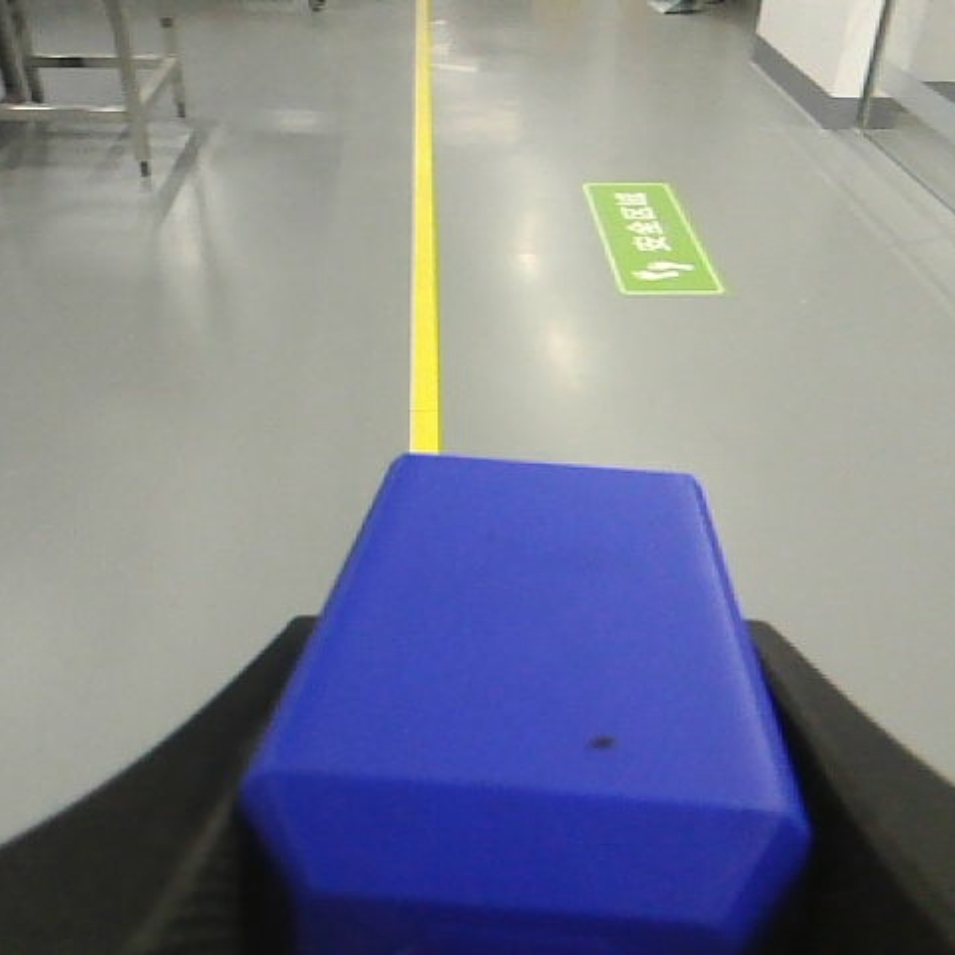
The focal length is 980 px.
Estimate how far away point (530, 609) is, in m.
0.110
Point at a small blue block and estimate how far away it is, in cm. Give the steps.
Pixel: (524, 757)
Edge pixels: (281, 705), (770, 705)
Size in the image = 770 - 281 = 489 px
Actual size ≈ 4.6 cm
Distance from the camera = focal length * actual size / size in the image = 980 * 4.6 / 489 = 9.2 cm
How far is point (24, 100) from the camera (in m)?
3.346
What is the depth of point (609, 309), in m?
2.375
